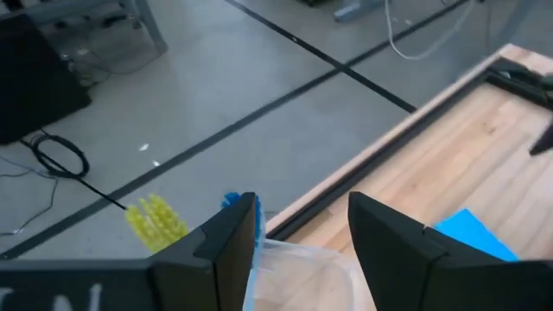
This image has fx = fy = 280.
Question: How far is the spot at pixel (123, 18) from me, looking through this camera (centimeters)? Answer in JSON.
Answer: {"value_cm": 218.3}

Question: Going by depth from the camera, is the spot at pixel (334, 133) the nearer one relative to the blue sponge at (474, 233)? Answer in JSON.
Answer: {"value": false}

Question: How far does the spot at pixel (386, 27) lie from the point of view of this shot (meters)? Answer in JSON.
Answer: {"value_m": 2.441}

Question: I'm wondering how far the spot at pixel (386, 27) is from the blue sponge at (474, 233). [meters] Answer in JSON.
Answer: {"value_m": 2.494}

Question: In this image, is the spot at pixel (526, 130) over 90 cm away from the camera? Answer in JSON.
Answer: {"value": false}

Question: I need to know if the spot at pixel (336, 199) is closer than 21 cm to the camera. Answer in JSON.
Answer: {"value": false}

